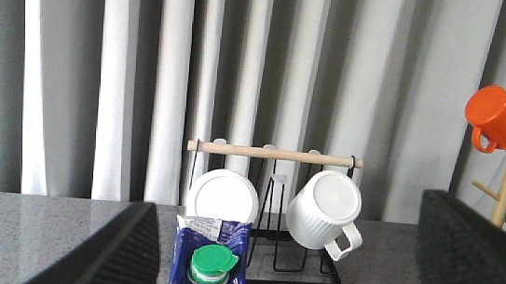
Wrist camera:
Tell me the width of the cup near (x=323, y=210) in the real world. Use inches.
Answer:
About 4.1 inches across.
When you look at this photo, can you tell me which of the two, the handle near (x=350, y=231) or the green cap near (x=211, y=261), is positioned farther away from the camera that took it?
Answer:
My answer is the handle.
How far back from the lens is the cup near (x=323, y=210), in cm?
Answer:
The camera is 58.6 centimetres from the cup near (x=323, y=210).
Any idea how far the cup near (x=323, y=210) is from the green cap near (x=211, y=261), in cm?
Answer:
I get 25.8 centimetres.
